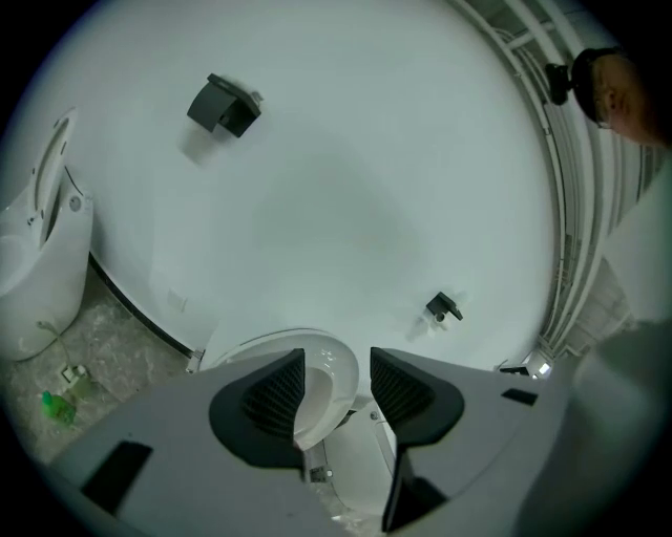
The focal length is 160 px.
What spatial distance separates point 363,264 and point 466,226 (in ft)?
1.565

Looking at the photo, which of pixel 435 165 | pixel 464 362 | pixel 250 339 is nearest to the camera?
pixel 250 339

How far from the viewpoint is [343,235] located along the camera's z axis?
0.495 metres

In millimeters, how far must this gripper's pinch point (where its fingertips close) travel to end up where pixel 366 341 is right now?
649

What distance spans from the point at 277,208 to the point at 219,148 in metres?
0.268

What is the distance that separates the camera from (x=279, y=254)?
0.489 m

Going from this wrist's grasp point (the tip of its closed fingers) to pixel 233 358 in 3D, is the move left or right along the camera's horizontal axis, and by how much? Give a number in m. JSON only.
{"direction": "left", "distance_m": 0.201}

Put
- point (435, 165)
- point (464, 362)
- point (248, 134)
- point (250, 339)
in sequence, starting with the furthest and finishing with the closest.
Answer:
point (464, 362) > point (435, 165) > point (248, 134) > point (250, 339)

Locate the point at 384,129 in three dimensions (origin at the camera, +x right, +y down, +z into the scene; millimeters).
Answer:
(146, -432, 379)

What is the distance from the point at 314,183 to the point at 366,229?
0.215 m

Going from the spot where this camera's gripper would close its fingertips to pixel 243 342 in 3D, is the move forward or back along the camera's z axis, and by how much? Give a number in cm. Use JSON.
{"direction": "forward", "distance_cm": 14.0}

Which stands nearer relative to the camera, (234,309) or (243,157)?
(243,157)

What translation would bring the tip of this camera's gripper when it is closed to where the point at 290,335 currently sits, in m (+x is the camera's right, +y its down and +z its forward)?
(-0.093, 0.066, 0.161)

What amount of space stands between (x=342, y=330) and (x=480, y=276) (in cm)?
75.4

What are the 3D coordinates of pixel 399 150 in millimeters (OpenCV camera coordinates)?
(196, -377, 409)

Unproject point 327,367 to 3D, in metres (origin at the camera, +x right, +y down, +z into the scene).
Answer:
(-0.022, 0.212, 0.312)

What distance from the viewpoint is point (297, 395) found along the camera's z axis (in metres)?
0.080

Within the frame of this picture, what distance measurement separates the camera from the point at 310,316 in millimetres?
591

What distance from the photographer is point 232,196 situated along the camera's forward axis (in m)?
0.400

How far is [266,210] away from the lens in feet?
1.421

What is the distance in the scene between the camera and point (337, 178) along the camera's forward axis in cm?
42.7

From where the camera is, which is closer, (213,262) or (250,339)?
(250,339)

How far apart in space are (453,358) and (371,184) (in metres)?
1.250

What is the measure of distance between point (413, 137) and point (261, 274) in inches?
26.62

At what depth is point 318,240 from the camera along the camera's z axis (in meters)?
0.491

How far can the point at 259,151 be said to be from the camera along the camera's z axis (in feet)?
1.197

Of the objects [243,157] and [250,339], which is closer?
[250,339]
